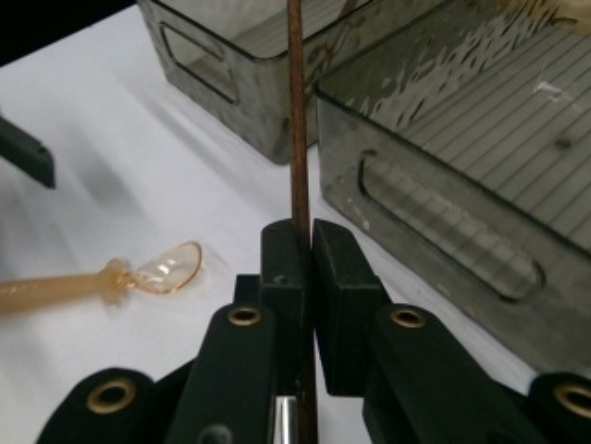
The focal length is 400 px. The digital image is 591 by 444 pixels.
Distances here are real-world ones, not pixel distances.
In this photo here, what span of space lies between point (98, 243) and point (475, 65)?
0.27 meters

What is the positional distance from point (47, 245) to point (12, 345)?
0.06 meters

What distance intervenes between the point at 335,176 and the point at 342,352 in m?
0.14

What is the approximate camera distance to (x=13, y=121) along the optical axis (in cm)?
31.3

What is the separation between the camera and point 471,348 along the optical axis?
18.5cm

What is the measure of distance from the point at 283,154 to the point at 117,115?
0.15m

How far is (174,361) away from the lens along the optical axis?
190 millimetres

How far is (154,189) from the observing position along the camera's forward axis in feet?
0.84

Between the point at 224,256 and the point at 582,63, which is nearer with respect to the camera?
the point at 224,256

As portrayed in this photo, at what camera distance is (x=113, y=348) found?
195mm

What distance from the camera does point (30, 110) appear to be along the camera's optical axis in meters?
0.32

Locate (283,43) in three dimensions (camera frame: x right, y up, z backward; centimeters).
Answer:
(-1.1, 15.0, -33.7)

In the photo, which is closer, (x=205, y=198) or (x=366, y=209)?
(x=366, y=209)

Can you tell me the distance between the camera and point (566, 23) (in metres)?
0.32

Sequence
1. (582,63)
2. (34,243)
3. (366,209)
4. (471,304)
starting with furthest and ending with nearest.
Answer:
(582,63)
(34,243)
(366,209)
(471,304)

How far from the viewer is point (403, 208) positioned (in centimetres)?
23.0

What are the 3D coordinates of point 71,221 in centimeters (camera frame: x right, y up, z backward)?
(-14.5, 0.1, -24.7)
